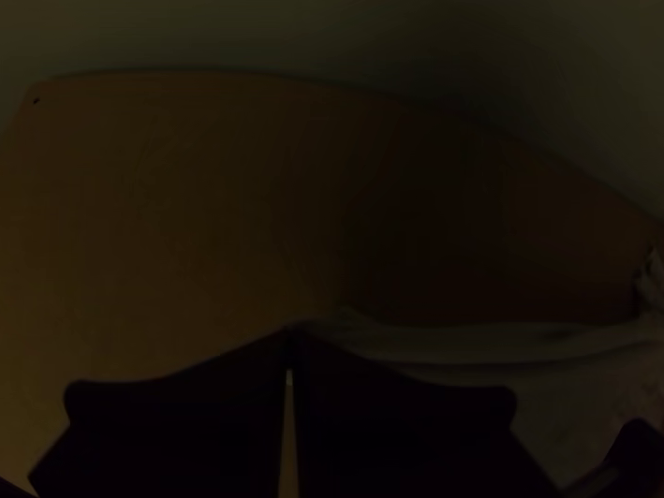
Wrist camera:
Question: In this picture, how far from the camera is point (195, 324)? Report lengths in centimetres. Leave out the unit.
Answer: 16.3

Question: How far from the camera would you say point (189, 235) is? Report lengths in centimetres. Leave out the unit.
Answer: 17.7

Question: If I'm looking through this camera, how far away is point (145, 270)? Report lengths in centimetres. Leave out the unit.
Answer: 16.4

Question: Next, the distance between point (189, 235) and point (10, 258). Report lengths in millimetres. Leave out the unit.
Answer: 140

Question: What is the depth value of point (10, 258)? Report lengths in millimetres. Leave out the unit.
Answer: 138

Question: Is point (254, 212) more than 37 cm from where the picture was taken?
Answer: no

